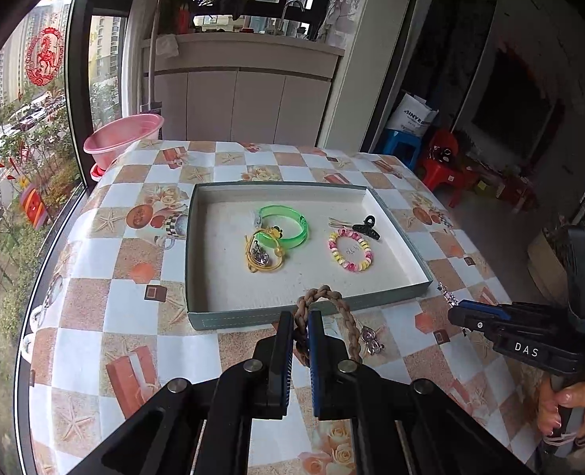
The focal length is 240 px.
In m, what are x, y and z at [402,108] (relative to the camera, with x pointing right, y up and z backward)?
(0.753, 0.922, -1.424)

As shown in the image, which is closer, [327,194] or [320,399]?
[320,399]

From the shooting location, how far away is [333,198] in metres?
0.416

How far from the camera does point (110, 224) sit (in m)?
0.278

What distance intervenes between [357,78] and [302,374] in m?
1.518

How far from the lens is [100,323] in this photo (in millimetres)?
184

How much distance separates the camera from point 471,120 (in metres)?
1.979

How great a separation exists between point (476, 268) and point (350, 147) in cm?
136.8

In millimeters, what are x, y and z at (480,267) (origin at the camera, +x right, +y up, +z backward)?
(369, -51, -373)

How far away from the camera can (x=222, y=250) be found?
298 millimetres

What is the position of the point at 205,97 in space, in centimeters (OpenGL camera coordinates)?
(-52.3, 84.8, -123.4)

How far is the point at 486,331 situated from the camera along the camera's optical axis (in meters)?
0.142

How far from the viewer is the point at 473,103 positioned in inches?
70.60

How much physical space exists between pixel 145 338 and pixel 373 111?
5.370ft

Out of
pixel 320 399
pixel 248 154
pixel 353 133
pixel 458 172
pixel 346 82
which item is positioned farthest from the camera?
pixel 458 172

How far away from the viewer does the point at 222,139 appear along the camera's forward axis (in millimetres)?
1476

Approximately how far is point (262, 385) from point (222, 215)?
0.992ft

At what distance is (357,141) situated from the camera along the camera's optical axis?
1532mm

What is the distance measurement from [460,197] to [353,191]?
7.558ft

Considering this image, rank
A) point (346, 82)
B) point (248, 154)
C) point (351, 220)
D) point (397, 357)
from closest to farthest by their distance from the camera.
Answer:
1. point (397, 357)
2. point (351, 220)
3. point (248, 154)
4. point (346, 82)

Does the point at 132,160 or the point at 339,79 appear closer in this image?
the point at 132,160

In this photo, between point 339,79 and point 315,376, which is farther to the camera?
point 339,79

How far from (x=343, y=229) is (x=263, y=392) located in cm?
30.7
